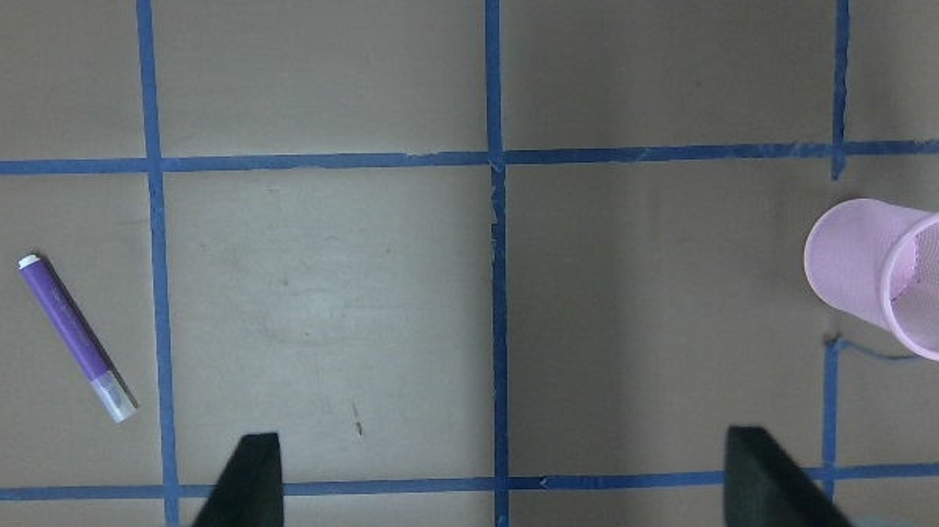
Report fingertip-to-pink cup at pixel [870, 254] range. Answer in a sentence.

The pink cup at pixel [870, 254] sits 37.2cm from the gripper's fingertips.

